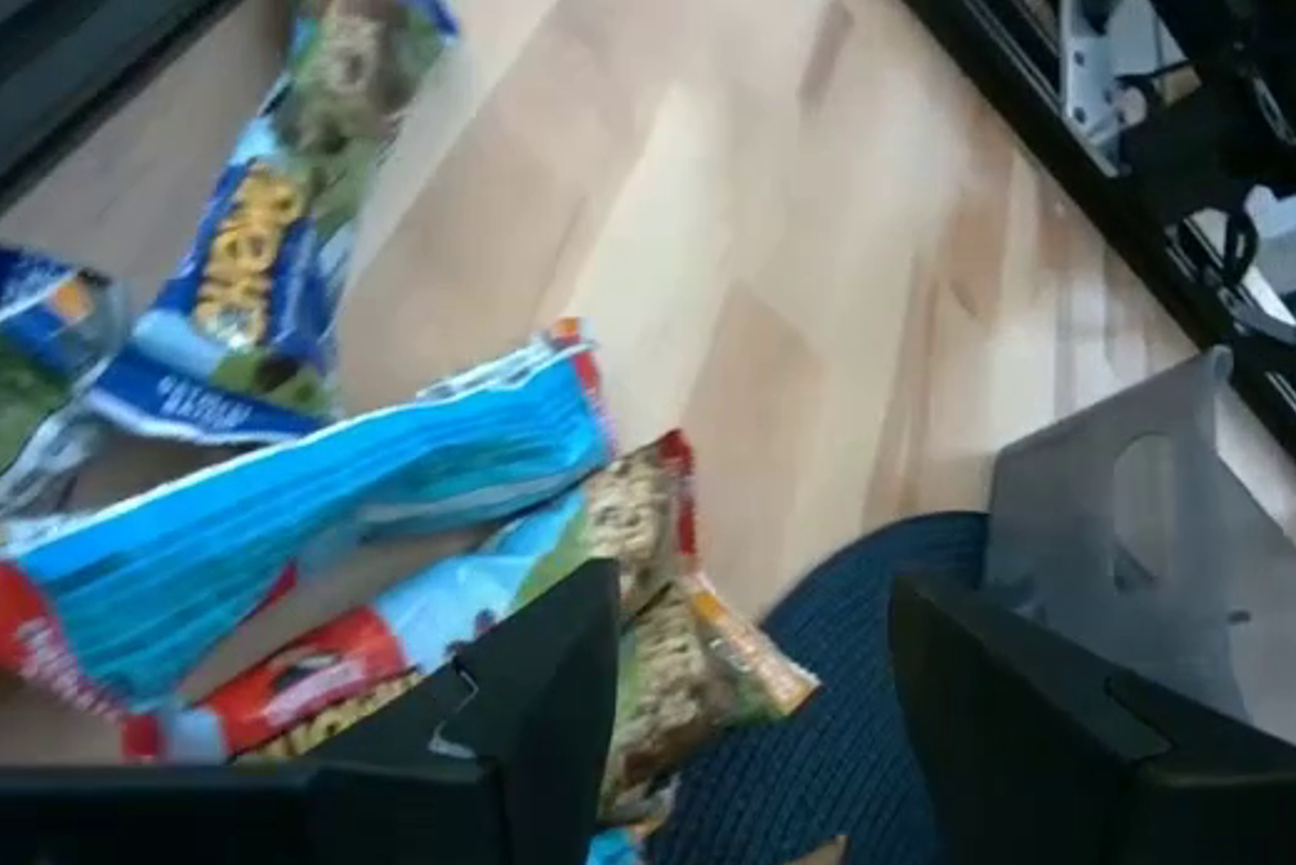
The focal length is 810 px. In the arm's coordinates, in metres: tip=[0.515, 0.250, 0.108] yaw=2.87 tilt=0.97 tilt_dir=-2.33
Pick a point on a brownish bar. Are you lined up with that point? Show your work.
Brownish bar: pixel (681, 619)
Going straight down, the gripper lands at: (514, 690)
Gap right in the image ≈ 0.033 m
Gap up in the image ≈ 0.016 m
Image right, in the arm's axes = (cos(yaw), sin(yaw)) = (cos(2.87), sin(2.87)) = (-0.963, 0.268)
Image up, in the arm's axes = (-sin(yaw), cos(yaw)) = (-0.268, -0.963)
Move = gap right · image right + gap up · image up = 0.033 · (-0.963, 0.268) + 0.016 · (-0.268, -0.963) = (-0.036, -0.007) m
New position = tip + move = (0.515, 0.250) + (-0.036, -0.007) = (0.479, 0.243) m
Length of the move = √((-0.036)² + (-0.007)²) = 0.037 m
Lined up (within 0.02 m)? 0.037 ≥ 0.02, so no
